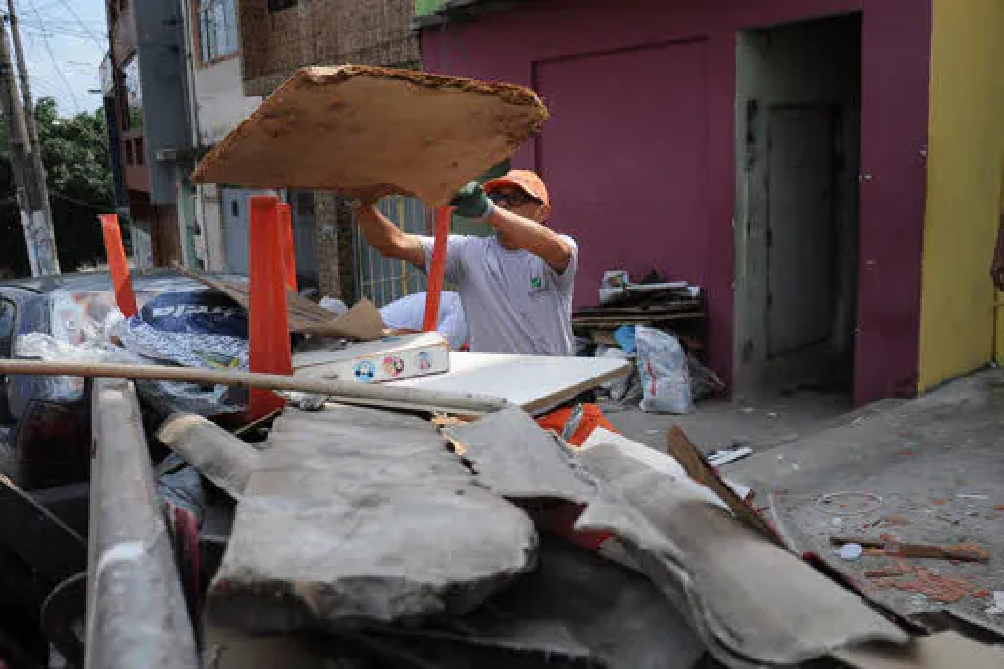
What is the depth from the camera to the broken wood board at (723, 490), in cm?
168.0
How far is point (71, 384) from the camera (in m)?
2.766
